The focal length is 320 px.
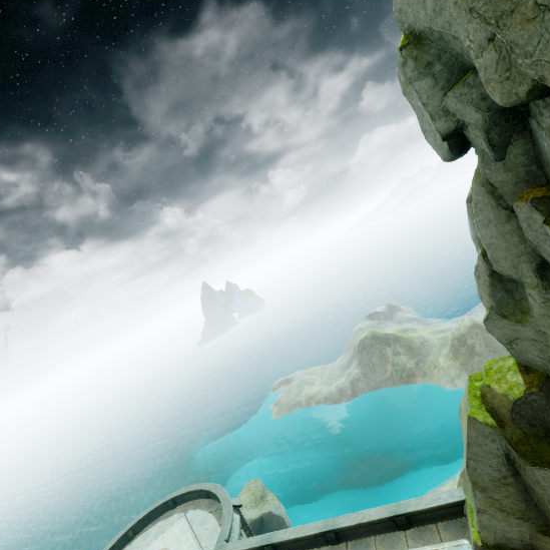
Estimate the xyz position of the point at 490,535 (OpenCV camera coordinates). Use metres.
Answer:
(8.03, 9.79, 11.99)

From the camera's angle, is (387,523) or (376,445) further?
(376,445)

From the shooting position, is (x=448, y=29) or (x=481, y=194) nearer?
(x=448, y=29)

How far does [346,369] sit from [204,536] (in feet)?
137

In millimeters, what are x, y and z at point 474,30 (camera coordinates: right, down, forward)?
(3518, -4320, 6178)

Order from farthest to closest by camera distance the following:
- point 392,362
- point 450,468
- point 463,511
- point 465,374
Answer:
point 392,362, point 465,374, point 450,468, point 463,511

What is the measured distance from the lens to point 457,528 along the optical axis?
14176mm

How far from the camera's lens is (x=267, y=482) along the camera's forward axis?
42.5 m

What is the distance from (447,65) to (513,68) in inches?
125

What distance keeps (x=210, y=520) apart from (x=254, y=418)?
39613 millimetres

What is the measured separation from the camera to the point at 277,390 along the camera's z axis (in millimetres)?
67691

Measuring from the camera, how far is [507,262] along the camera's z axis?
952 centimetres

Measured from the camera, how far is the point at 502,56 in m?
5.92

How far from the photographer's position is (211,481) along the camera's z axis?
5314 centimetres

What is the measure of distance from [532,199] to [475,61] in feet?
10.5

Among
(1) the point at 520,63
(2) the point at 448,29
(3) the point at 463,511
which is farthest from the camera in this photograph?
(3) the point at 463,511

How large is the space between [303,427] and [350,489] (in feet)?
52.0

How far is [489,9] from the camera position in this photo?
485 centimetres

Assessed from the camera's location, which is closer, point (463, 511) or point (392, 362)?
point (463, 511)

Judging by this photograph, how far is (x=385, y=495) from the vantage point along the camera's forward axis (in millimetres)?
32361

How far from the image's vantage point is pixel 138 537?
79.0 ft

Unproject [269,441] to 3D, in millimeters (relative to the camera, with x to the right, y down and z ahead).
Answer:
(-964, 28230, 52730)

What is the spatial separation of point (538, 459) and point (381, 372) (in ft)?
135
